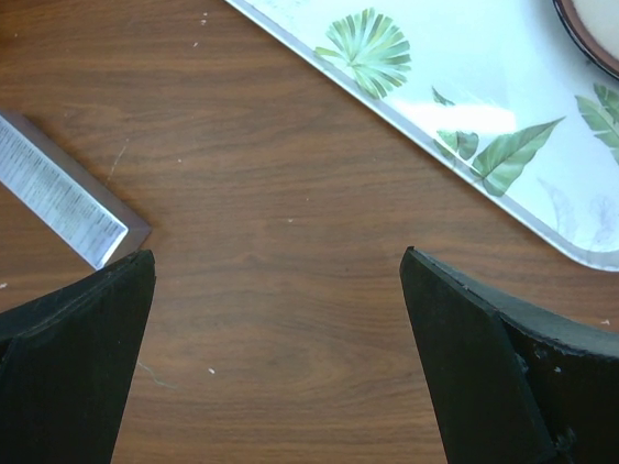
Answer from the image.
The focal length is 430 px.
Q1. distance from camera to the leaf-printed tray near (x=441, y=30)?
A: 31.3 centimetres
B: 14.7 centimetres
A1. A

Q2. How far is the leaf-printed tray laterally from where the fingertips are?
A: 11.9 centimetres to the left
B: 11.9 centimetres to the right
A2. B

